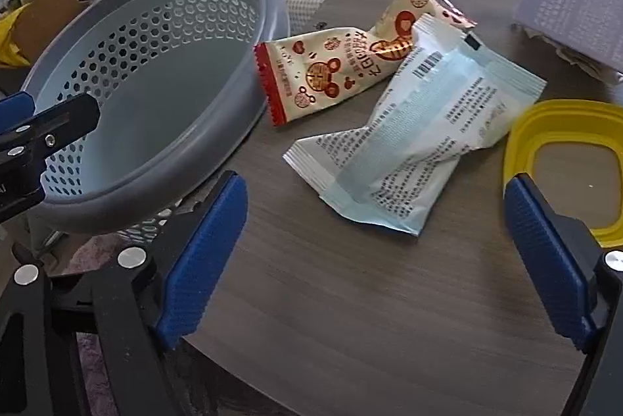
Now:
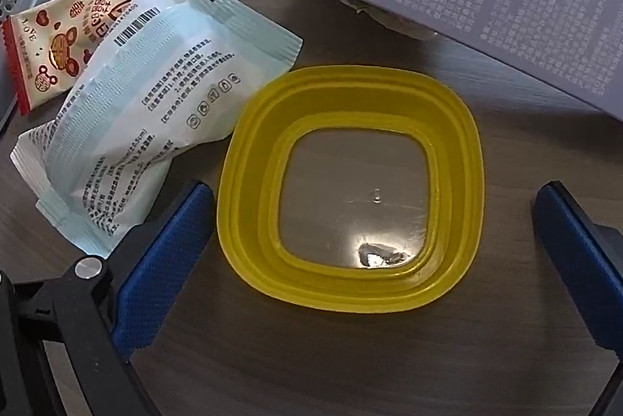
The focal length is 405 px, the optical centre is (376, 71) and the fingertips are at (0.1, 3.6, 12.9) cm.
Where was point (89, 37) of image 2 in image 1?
[353, 67]
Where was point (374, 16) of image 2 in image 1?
[582, 66]
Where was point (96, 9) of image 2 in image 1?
[356, 46]
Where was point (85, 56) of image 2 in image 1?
[347, 82]
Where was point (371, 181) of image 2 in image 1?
[586, 176]
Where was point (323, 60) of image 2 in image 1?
[554, 95]
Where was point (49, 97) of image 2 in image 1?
[307, 112]
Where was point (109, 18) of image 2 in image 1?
[373, 53]
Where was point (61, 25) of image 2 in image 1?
[318, 55]
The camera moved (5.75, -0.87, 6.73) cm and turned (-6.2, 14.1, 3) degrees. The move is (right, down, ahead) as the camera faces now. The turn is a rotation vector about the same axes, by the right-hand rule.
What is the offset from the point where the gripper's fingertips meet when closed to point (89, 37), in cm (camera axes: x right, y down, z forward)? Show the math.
In image 1: (353, 67)
Lens distortion: too large to triangulate
Estimated depth ≈ 14.2 cm
Right of the camera ≈ -12.4 cm
Down from the camera ≈ -1.5 cm
Offset = (right, down, depth) - fingertips = (-12.4, -1.5, 14.2) - (0.1, 3.6, 12.9) = (-12.5, -5.1, 1.3) cm
Between the fingers? no
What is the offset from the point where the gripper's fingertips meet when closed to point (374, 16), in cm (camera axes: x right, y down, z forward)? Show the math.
In image 1: (582, 66)
Lens distortion: too large to triangulate
Estimated depth ≈ 14.6 cm
Right of the camera = (x - centre x) * depth / focal length = (374 - 376) * 14.6 / 405 = -0.1 cm
Down from the camera = (y - centre y) * depth / focal length = (16 - 71) * 14.6 / 405 = -2.0 cm
Offset = (right, down, depth) - fingertips = (-0.1, -2.0, 14.6) - (0.1, 3.6, 12.9) = (-0.2, -5.6, 1.7) cm
Between the fingers? no
